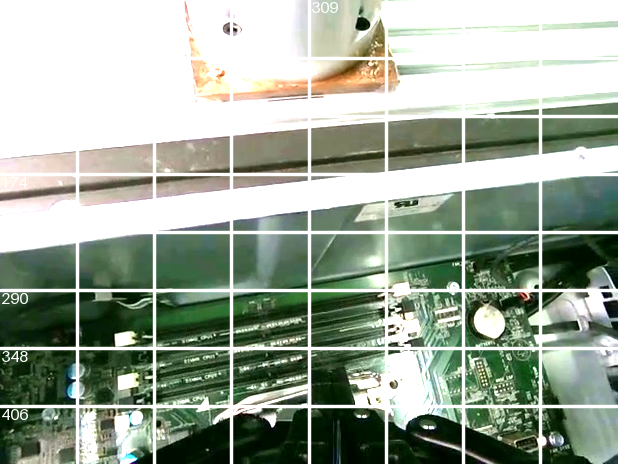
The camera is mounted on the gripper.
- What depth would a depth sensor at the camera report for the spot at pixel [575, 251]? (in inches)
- 10.7 inches
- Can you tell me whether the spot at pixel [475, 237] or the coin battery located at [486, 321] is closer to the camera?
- the spot at pixel [475, 237]
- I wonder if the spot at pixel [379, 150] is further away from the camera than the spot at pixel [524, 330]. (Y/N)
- N
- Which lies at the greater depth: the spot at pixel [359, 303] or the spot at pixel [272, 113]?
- the spot at pixel [272, 113]
